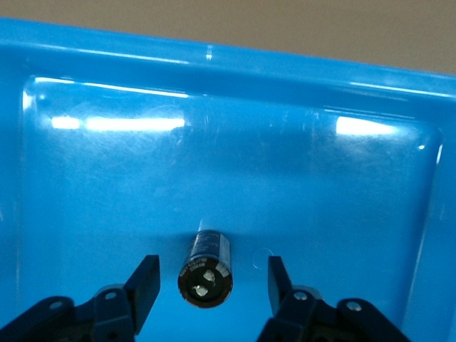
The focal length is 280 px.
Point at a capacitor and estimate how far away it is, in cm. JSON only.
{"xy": [204, 281], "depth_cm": 14.8}
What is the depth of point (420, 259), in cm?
20.1
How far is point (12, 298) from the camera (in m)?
0.19
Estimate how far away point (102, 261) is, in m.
0.19
